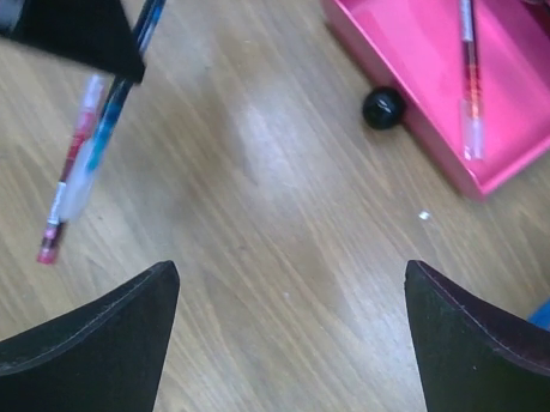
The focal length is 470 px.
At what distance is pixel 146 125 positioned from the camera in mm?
352

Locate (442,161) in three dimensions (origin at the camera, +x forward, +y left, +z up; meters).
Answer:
(0.322, -0.117, 0.031)

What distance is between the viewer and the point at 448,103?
1.087ft

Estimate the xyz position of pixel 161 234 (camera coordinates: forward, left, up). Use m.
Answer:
(0.344, 0.081, -0.020)

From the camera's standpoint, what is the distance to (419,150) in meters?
0.338

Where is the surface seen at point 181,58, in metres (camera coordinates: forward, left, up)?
(0.355, 0.069, 0.110)

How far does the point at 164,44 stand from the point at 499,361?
338 mm

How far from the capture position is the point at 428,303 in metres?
0.119

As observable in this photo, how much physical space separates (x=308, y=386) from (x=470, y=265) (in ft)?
0.472

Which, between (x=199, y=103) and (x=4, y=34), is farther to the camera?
(x=199, y=103)

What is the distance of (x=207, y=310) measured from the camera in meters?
0.337

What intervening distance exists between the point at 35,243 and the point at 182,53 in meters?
0.175

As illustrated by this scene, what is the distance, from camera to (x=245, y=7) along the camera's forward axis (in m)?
0.355

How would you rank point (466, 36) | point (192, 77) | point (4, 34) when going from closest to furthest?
point (4, 34), point (466, 36), point (192, 77)

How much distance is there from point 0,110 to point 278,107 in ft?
0.674

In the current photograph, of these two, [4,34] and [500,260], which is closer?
[4,34]

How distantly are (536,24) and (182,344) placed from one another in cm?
33.9

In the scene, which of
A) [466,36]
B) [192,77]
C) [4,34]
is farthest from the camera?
[192,77]

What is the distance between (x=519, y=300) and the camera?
324 millimetres

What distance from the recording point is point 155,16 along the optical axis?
25.1 cm

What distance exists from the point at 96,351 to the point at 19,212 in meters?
0.299

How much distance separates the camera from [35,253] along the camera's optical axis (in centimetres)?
34.9
